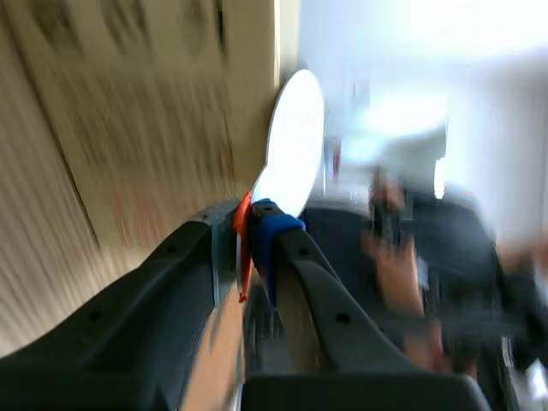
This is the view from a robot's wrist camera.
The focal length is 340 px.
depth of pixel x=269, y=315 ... 31.2 inches
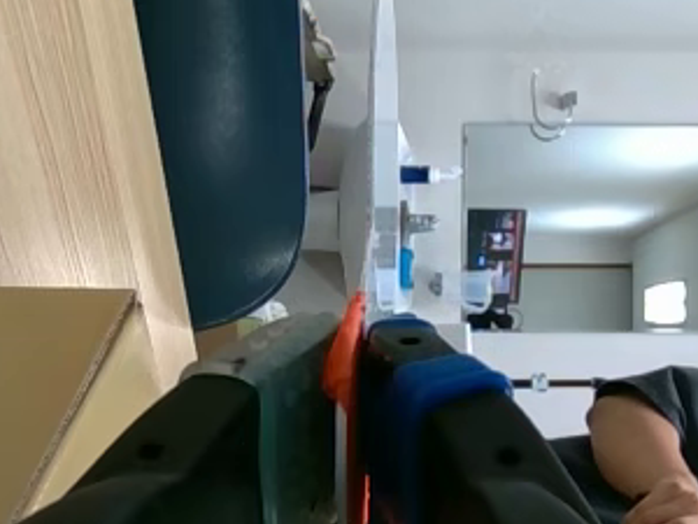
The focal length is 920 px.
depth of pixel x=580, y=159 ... 107.4 inches
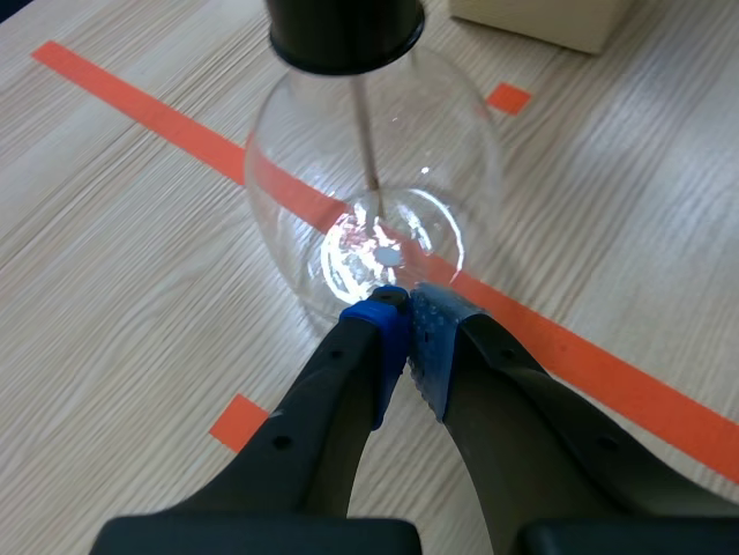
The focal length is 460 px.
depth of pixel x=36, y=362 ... 8.5 inches
